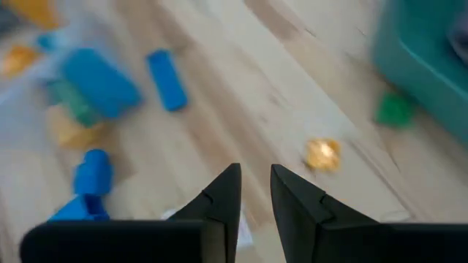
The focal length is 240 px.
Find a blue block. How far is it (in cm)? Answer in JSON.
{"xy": [172, 96], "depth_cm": 33.0}
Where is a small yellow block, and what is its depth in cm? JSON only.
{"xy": [75, 137], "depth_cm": 32.2}
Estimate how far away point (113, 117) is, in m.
0.332
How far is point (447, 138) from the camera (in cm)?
25.4
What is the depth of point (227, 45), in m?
0.345
